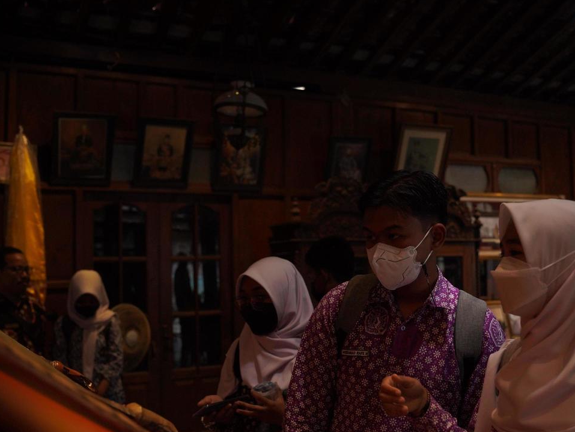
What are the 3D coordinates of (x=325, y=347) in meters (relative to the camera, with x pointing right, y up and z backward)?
(0.13, -0.44, -1.96)

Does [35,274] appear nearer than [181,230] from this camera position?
Yes

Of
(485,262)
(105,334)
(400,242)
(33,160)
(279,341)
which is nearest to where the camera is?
(400,242)

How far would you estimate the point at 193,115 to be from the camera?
7075 mm

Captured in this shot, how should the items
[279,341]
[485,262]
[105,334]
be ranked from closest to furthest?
[279,341] < [105,334] < [485,262]

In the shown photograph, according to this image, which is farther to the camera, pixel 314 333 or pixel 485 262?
pixel 485 262

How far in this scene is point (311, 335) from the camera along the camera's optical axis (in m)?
2.00

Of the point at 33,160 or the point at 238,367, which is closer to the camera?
the point at 238,367

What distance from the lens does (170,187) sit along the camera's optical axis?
6852 mm

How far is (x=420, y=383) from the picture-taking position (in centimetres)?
161

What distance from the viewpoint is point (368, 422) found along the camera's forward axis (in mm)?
1785

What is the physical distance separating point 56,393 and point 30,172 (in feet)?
19.8

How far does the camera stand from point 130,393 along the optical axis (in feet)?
21.4

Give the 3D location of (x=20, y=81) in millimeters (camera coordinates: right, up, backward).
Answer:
(-2758, 1388, -6442)

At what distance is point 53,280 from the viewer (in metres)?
6.32

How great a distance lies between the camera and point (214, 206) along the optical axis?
23.5ft

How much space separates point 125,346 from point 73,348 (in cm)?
117

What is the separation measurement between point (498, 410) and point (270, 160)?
20.0ft

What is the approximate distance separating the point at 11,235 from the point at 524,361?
532 centimetres

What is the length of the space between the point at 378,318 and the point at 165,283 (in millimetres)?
5184

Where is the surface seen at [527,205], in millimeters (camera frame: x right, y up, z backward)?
(647, 29, -1561)

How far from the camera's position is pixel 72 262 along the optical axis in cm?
648

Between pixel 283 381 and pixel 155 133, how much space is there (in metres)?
4.54
